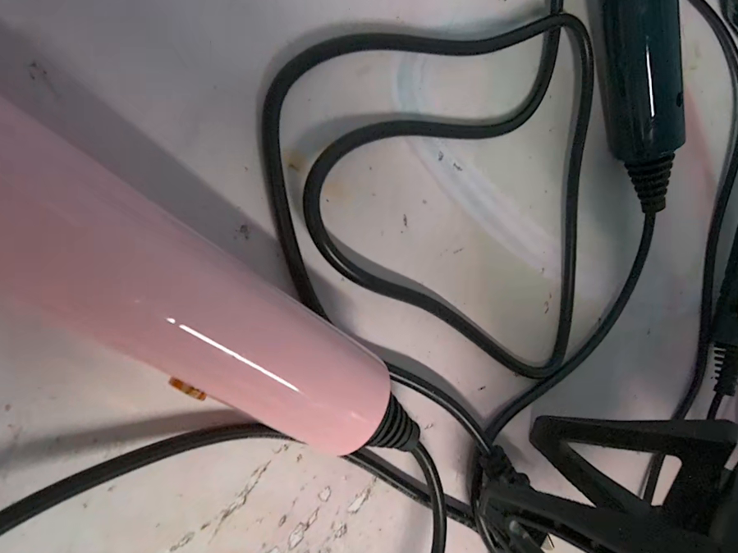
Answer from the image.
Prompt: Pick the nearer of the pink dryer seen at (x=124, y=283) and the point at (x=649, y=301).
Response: The pink dryer seen at (x=124, y=283)

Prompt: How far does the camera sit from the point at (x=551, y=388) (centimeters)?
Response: 25.0 centimeters

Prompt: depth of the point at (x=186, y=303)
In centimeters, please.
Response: 13.2 centimeters

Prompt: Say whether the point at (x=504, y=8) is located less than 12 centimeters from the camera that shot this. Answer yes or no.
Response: No

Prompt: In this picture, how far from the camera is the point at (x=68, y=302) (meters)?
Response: 0.122 meters

